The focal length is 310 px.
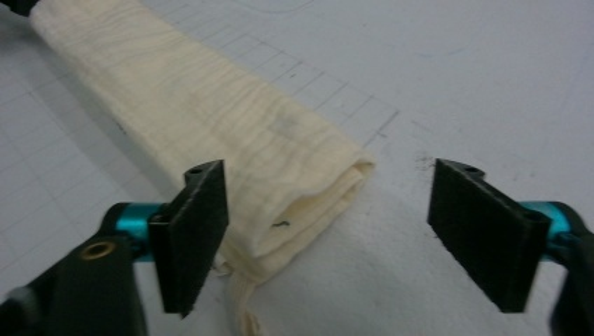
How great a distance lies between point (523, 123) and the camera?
17.7 cm

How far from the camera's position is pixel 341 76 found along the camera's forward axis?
206mm

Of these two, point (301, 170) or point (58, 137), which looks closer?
point (301, 170)

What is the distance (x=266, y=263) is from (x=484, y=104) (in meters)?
0.164

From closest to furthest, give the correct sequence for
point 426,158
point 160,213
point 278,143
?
point 160,213 → point 278,143 → point 426,158

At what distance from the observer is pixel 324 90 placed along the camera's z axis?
0.648 feet

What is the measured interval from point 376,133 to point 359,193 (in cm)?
4.3

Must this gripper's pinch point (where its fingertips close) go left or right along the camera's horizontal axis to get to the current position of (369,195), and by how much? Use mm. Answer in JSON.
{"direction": "right", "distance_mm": 27}

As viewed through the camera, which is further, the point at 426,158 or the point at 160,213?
the point at 426,158

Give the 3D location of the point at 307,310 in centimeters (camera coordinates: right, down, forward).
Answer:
(0.4, 5.6, 11.9)

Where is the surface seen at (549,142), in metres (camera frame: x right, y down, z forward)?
(0.141, -0.014, 0.169)

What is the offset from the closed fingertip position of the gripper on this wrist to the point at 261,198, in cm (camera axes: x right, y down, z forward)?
(-2.2, 0.5, 0.4)

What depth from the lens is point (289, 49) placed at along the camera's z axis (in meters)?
0.226

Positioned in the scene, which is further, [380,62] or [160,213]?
[380,62]

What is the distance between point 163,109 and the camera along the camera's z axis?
159 millimetres

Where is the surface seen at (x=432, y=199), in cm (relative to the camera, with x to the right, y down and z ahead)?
(4.4, 1.0, 9.8)

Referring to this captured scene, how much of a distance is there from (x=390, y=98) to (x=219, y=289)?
5.76 inches

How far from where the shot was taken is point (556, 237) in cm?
6.6

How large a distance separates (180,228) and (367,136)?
5.01 inches

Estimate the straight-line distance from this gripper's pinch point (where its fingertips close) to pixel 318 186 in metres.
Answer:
0.009

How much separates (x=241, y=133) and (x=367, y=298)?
92 mm

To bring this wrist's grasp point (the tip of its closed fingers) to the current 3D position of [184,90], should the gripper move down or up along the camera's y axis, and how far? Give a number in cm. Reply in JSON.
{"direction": "up", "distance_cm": 4.9}

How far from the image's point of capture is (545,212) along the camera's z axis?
0.070 m

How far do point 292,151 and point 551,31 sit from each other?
245 millimetres

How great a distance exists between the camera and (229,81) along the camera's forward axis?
0.169 m

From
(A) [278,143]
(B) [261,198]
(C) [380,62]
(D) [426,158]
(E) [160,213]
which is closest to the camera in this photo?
(E) [160,213]

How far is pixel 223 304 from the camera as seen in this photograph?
0.395 ft
